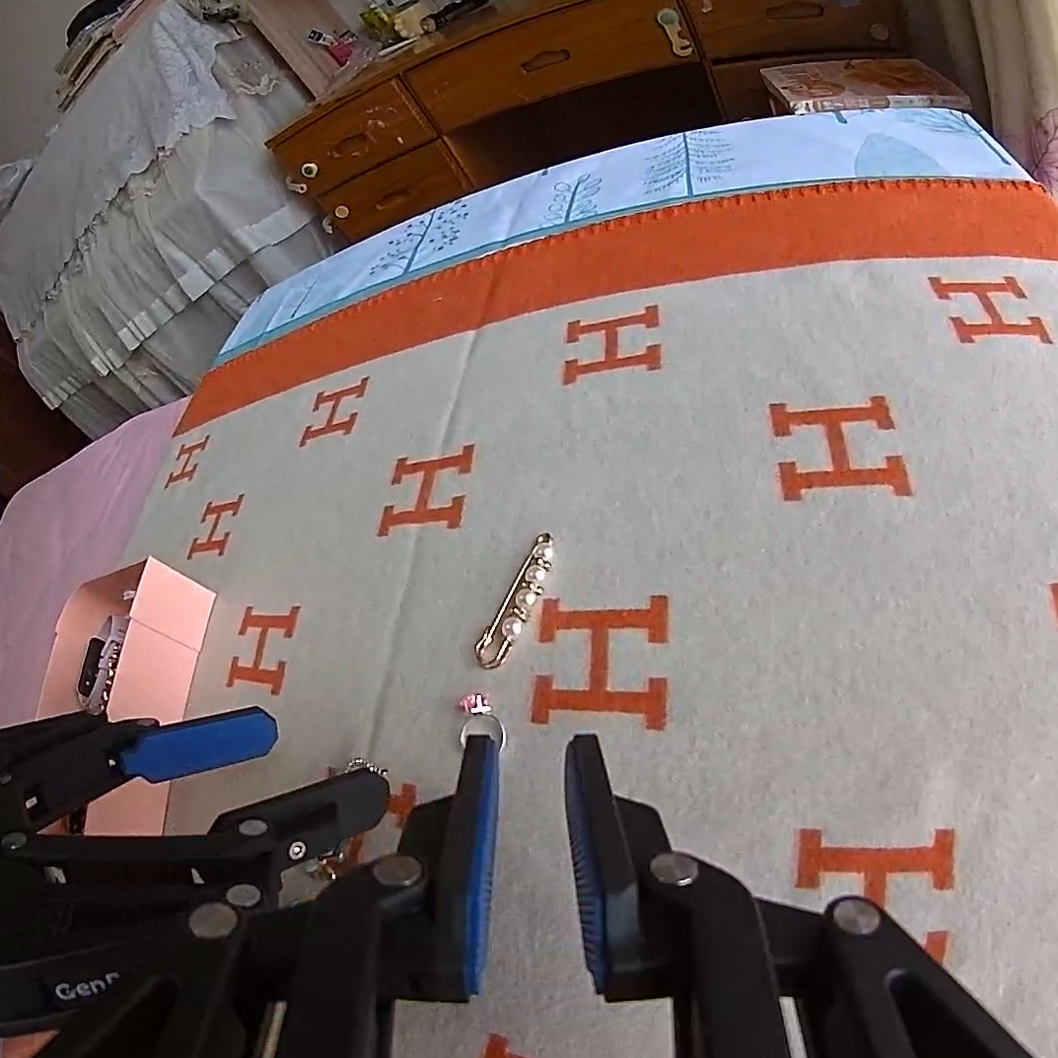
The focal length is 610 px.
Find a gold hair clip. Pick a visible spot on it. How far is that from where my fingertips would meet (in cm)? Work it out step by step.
Where the fingertips would meet: at (531, 762), depth ≈ 12.9 cm
Gold hair clip: at (526, 590), depth ≈ 21.3 cm
Ahead = object depth - fingertip depth = 21.3 - 12.9 = 8.4 cm
Right of the fingertips ≈ -0.1 cm
Down from the fingertips ≈ -3.9 cm
Straight-line distance = √(ahead² + right² + down²) = √(8.4² + (-0.1)² + (-3.9)²) = 9.3 cm
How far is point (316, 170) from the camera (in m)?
0.940
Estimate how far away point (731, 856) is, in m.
0.149
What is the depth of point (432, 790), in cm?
20.0
